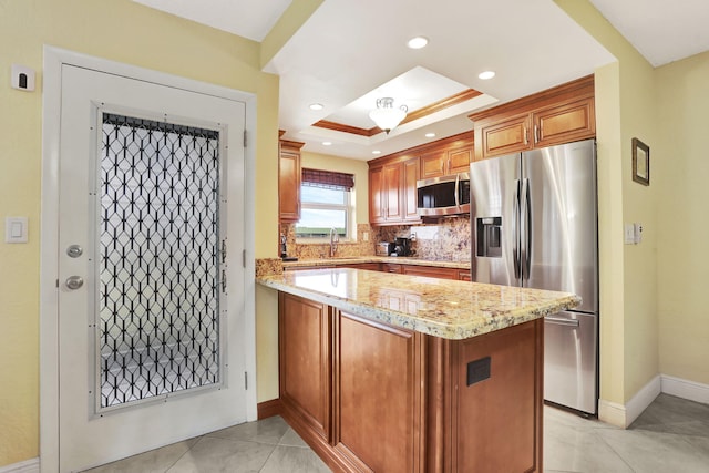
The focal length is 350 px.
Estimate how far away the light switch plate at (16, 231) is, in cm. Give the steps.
Edges: (16, 217), (16, 243)
True span ≈ 12.4 cm
Span in the image = 243 - 217 = 26 px
Distance = focal length * true span / span in the image = 350 * 12.4 / 26 = 166.9 cm
